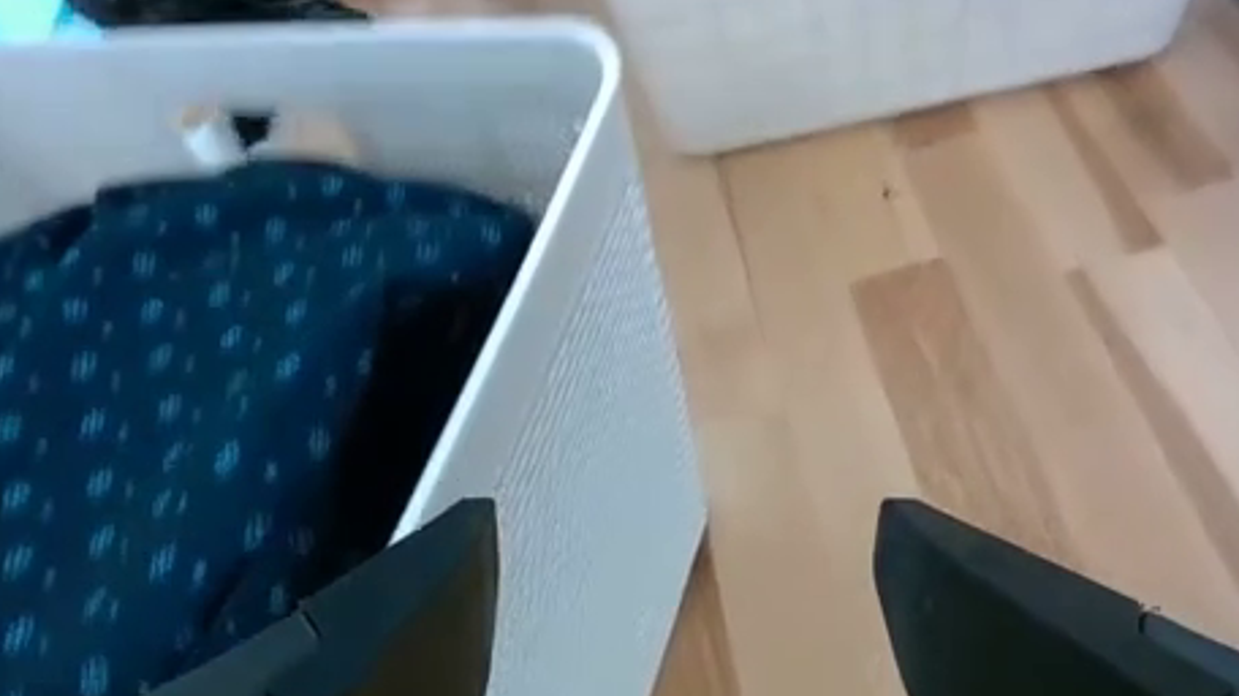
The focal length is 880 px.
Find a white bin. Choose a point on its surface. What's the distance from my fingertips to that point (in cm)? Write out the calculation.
Where the fingertips would meet: pixel (684, 550), depth: about 11.0 cm
White bin: pixel (821, 12), depth: about 41.1 cm
Forward = object depth - fingertip depth = 41.1 - 11.0 = 30.1 cm
Right of the fingertips: about 9.3 cm
Down from the fingertips: about -19.9 cm
Total distance = sqrt(forward^2 + right^2 + down^2) = sqrt(30.1^2 + 9.3^2 + (-19.9)^2) = 37.3 cm
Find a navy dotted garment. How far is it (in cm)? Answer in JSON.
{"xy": [164, 373], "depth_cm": 16.6}
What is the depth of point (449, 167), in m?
0.253
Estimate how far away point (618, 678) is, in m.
0.287
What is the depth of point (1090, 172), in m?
0.415
